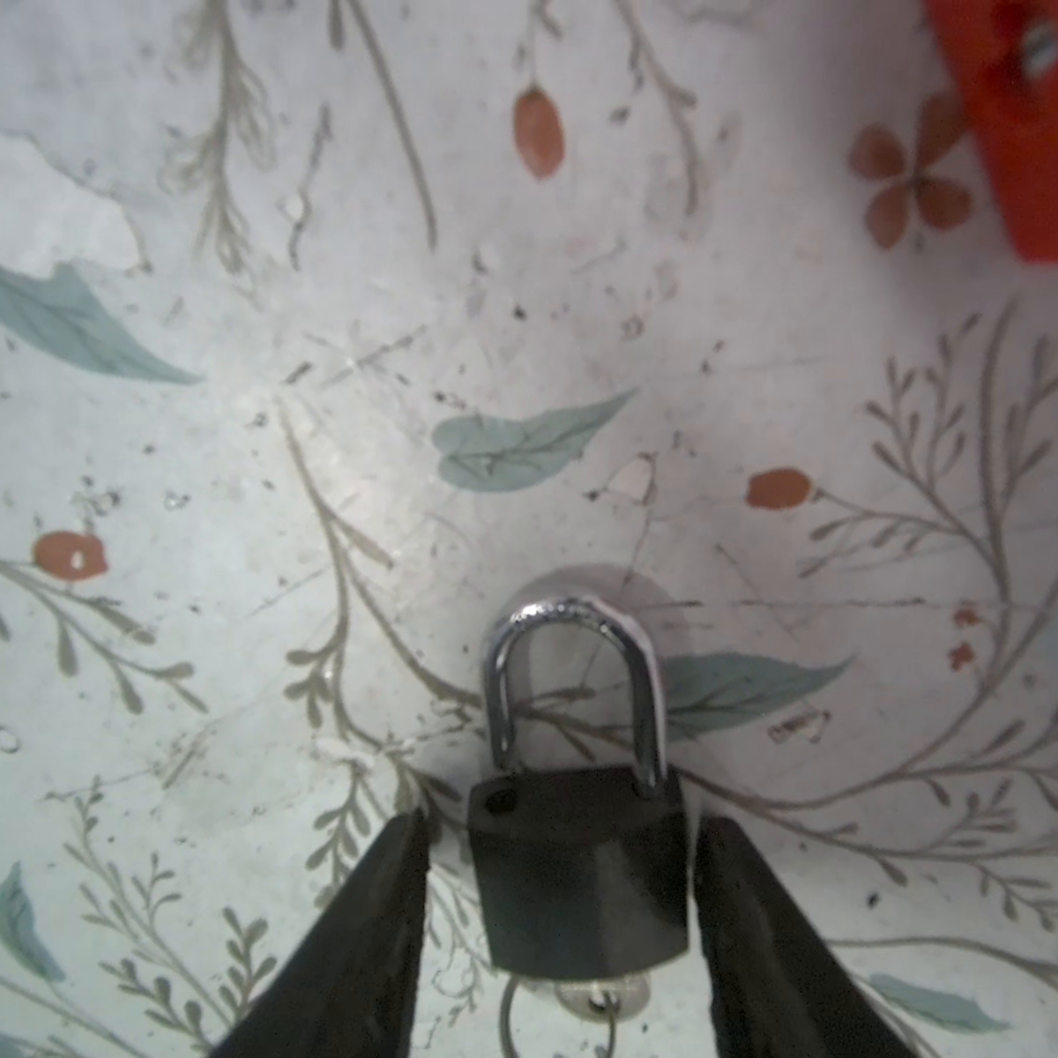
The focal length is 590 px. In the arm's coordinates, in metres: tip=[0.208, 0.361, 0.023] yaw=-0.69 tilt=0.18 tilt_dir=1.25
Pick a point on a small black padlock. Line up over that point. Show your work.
Small black padlock: at (578, 839)
Going straight down, the gripper lands at: (557, 850)
Error right in the image ≈ 0.004 m
Error up in the image ≈ 0.011 m
Image right, in the arm's axes = (cos(yaw), sin(yaw)) = (cos(-0.69), sin(-0.69)) = (0.771, -0.637)
Image up, in the arm's axes = (-sin(yaw), cos(yaw)) = (0.637, 0.771)
Move = error right × image right + error up × image up = 0.004 × (0.771, -0.637) + 0.011 × (0.637, 0.771) = (0.010, 0.006) m
Target = tip + move = (0.208, 0.361) + (0.010, 0.006) = (0.218, 0.367) m
Length of the move = √(0.010² + 0.006²) = 0.012 m
Lined up before the move (within 0.02 m)? 0.012 < 0.02, so yes
